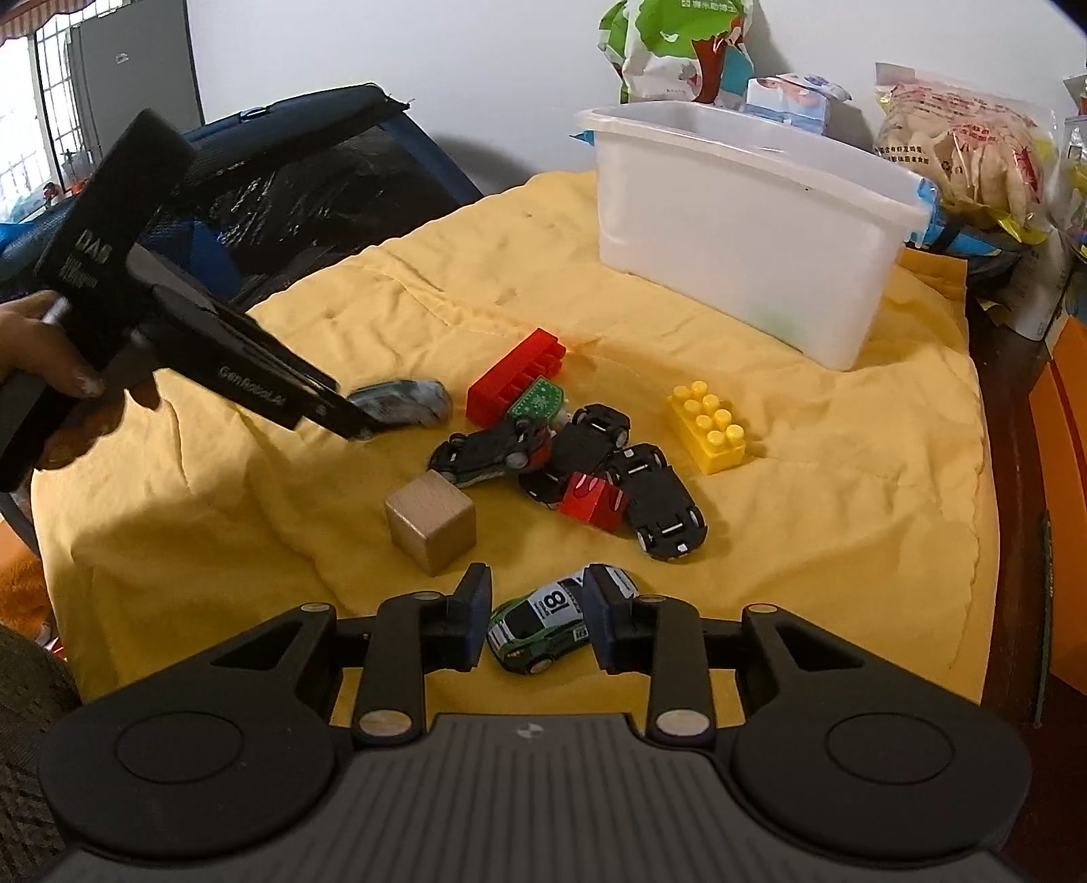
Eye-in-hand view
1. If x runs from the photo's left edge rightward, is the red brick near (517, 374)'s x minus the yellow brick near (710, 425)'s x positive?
no
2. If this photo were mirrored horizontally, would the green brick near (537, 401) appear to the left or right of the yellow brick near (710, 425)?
right
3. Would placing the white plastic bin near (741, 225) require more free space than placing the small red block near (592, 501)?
yes
